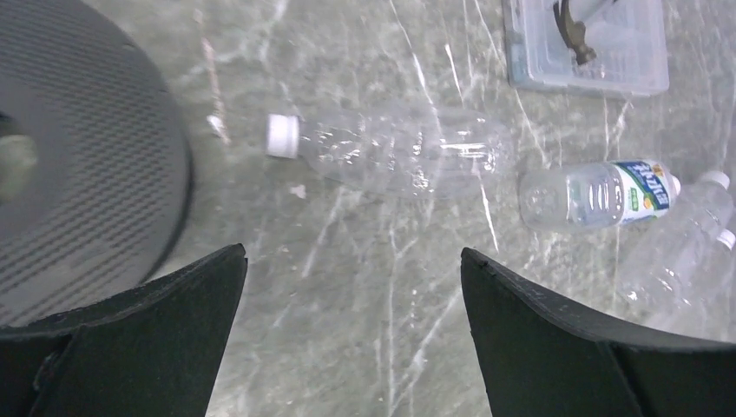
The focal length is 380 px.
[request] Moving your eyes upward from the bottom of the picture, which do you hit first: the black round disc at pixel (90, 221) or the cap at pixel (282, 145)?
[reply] The black round disc
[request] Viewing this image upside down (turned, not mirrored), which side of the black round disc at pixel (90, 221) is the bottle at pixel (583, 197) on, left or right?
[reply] Left
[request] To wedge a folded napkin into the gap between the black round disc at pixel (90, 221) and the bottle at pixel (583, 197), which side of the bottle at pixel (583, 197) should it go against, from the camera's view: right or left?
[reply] Left
